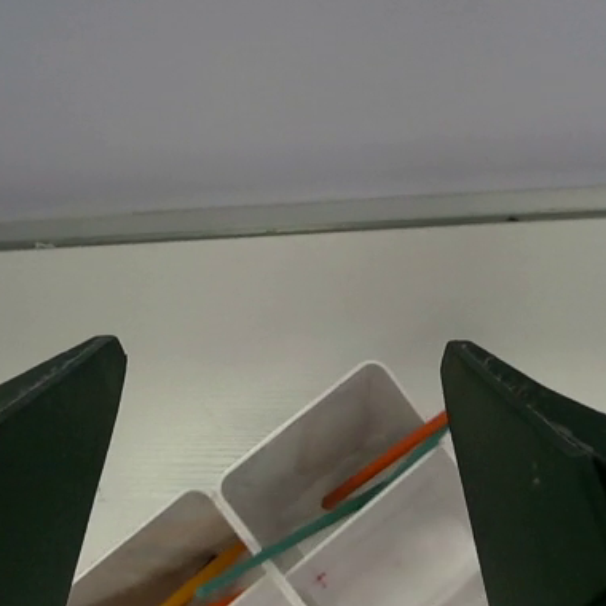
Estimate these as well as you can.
### The thin orange handle at column 391, row 453 - right of the hand or not? (Y/N)
Y

### What's the fingertip-to-target distance if the target is the teal stick at column 354, row 503? Roughly is fine. Answer in a sentence.
The teal stick at column 354, row 503 sits 17 centimeters from the gripper's fingertips.

### Project the fingertip-to-thin orange handle at column 391, row 453 vector onto the approach axis: how long is it? Roughly is fine. Answer in a sentence.
The forward distance from the fingertips along the gripper's pointing direction to the thin orange handle at column 391, row 453 is 5 centimeters.

